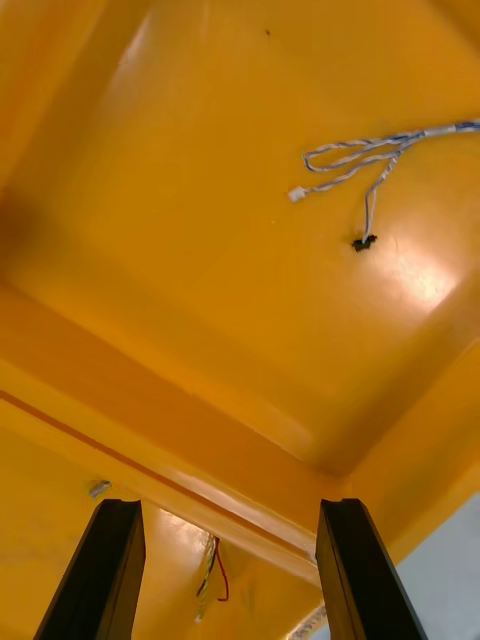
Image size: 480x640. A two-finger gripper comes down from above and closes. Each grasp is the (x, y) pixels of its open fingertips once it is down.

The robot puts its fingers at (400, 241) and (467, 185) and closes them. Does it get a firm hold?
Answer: No

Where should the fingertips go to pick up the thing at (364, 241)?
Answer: [[355, 219], [370, 263]]

